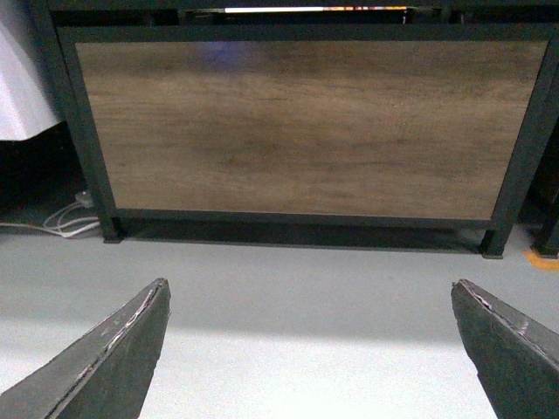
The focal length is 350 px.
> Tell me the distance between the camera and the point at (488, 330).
8.4 centimetres.
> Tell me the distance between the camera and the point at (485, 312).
8.4 centimetres.
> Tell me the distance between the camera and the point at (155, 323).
9.0 centimetres.
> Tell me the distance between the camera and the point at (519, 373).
7.5 centimetres.
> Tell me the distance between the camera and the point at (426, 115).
75.3 centimetres.
